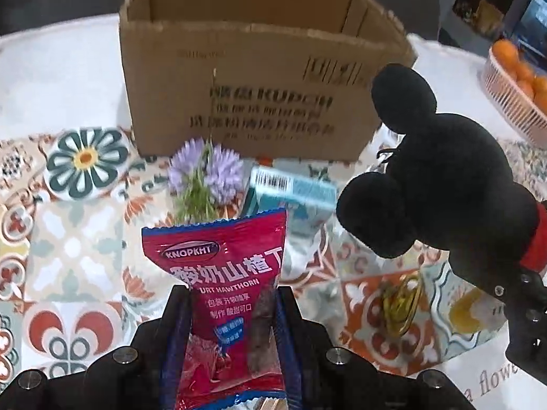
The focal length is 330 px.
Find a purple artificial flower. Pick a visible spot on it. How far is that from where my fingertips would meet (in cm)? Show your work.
Where the fingertips would meet: pixel (230, 298), depth: about 13.1 cm
Purple artificial flower: pixel (224, 168), depth: about 26.6 cm
Ahead = object depth - fingertip depth = 26.6 - 13.1 = 13.5 cm
Right of the fingertips: about -0.5 cm
Down from the fingertips: about -7.3 cm
Total distance = sqrt(ahead^2 + right^2 + down^2) = sqrt(13.5^2 + (-0.5)^2 + (-7.3)^2) = 15.4 cm
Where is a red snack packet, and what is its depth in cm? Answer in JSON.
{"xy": [230, 263], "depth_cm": 10.9}
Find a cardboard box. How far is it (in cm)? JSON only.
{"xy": [265, 61], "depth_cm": 21.6}
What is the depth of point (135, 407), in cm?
6.3
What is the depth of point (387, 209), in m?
0.11
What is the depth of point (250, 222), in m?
0.11
